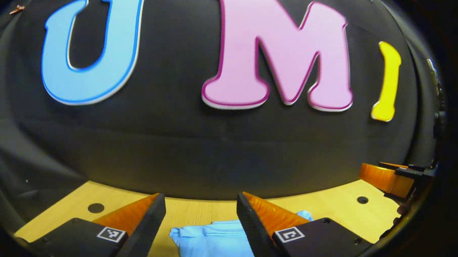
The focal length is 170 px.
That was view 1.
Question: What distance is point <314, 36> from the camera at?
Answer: approximately 25.5 centimeters

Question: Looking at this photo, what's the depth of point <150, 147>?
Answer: approximately 30.7 centimeters

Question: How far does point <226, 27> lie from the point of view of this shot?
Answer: approximately 23.7 centimeters

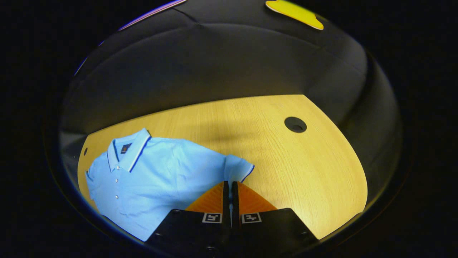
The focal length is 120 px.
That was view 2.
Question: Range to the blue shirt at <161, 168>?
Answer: approximately 17.8 centimeters

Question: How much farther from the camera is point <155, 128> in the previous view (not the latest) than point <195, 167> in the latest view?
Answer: 10.7 centimeters

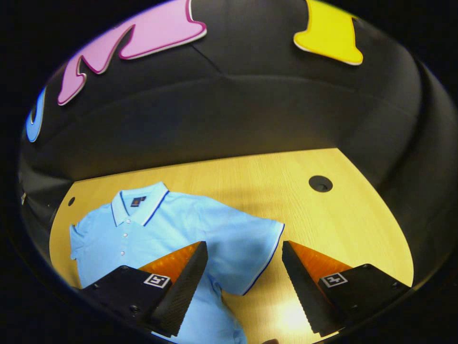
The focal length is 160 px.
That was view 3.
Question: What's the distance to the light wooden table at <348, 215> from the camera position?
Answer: approximately 20.7 centimeters

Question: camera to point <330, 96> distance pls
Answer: approximately 23.4 centimeters

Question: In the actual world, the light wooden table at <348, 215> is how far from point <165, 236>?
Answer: approximately 34.5 centimeters

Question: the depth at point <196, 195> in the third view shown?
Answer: approximately 31.8 centimeters

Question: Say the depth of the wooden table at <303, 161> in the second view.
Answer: approximately 16.5 centimeters

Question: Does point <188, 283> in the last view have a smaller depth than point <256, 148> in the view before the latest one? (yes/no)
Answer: yes

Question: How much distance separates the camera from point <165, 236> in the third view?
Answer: approximately 24.3 centimeters

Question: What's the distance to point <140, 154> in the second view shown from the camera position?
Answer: approximately 19.7 centimeters

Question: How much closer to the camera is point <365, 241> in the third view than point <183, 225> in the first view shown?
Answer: 17.5 centimeters

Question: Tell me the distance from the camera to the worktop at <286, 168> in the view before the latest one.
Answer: approximately 16.1 centimeters

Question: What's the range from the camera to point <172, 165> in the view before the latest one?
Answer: approximately 18.4 centimeters

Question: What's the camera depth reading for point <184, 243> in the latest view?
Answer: approximately 23.0 centimeters

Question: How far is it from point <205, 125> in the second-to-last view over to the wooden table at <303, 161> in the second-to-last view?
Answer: approximately 21.5 centimeters

